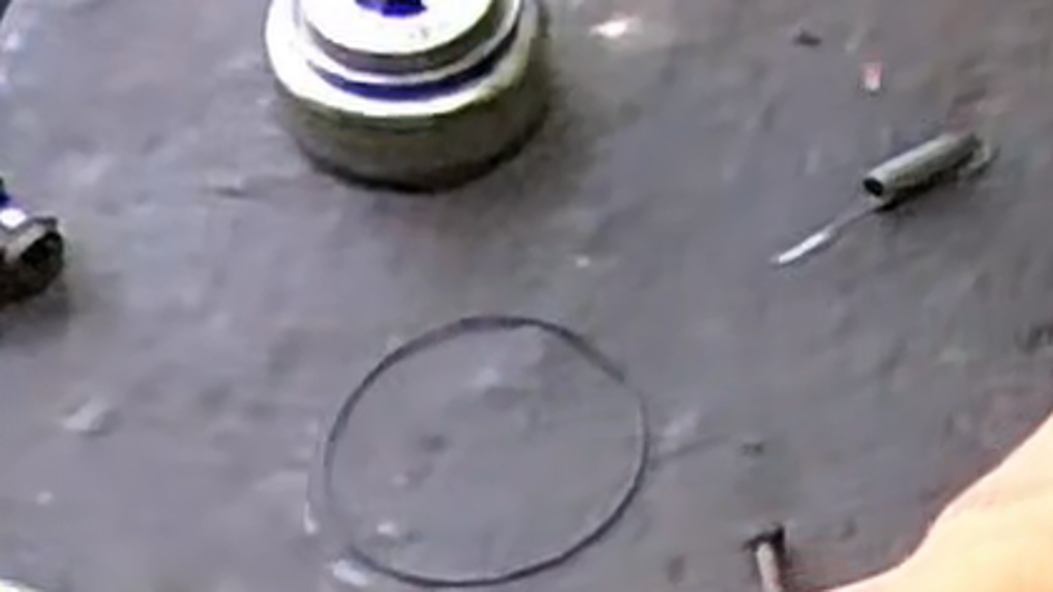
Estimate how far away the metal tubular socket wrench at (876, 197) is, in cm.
74.2
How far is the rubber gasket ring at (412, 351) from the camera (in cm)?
66.9
